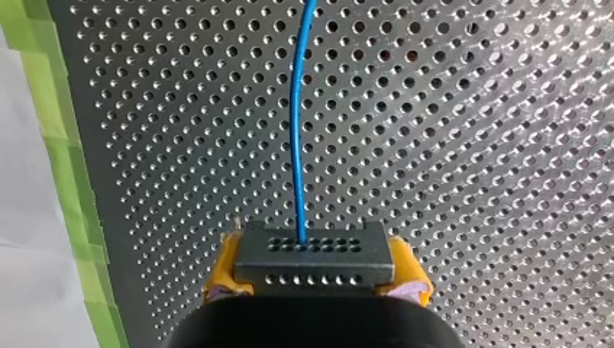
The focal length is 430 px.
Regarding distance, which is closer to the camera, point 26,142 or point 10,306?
point 26,142

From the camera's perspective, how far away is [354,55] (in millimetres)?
338

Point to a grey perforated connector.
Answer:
(312,260)

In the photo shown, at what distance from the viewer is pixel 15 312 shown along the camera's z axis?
0.584 metres

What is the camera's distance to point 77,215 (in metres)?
0.466

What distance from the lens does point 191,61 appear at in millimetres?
358

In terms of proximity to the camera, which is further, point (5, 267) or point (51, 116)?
point (5, 267)

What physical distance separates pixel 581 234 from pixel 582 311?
9.0 cm

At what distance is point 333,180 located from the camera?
39.1 centimetres

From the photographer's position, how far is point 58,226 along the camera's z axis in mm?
482

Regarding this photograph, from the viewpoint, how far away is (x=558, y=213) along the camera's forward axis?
1.218 feet

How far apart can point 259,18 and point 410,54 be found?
118mm

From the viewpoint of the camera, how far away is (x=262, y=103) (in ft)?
1.216

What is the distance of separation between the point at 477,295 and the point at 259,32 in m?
0.315

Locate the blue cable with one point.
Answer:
[297, 123]

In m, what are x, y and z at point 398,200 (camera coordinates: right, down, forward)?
(0.081, 0.013, 0.390)

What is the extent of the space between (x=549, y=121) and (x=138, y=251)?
414mm

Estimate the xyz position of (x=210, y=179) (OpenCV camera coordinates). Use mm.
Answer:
(-93, -7, 413)
